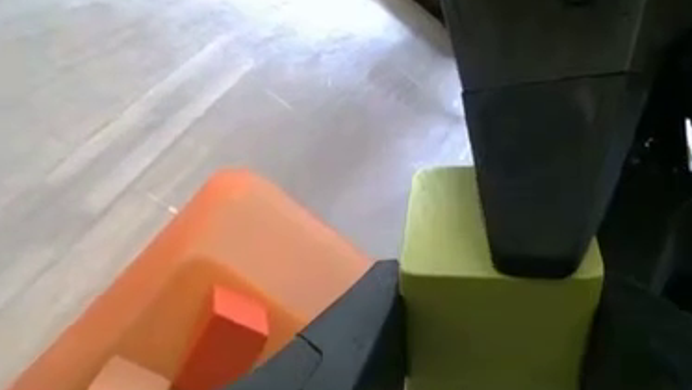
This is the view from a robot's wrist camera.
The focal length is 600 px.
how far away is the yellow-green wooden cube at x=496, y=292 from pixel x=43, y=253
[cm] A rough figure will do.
28 cm.

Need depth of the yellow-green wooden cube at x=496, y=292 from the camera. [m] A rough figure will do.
0.09 m.

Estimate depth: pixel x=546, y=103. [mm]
95 mm.

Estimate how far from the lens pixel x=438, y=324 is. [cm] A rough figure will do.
9 cm.

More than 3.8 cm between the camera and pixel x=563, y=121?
Yep.

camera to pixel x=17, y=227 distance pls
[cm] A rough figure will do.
31 cm.

